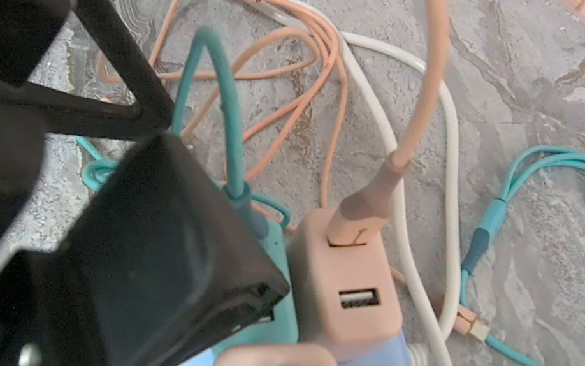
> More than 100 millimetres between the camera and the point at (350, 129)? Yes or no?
Yes.
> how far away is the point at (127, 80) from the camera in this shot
135 millimetres.
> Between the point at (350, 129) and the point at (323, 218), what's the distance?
125 millimetres.
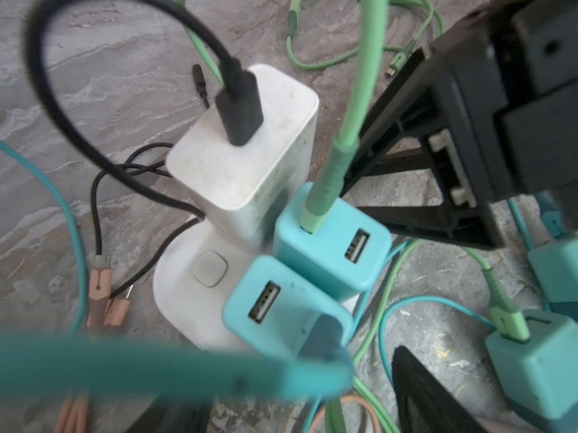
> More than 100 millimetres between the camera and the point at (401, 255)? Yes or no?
Yes.
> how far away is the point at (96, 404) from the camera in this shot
134 millimetres.
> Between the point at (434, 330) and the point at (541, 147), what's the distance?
123 millimetres.
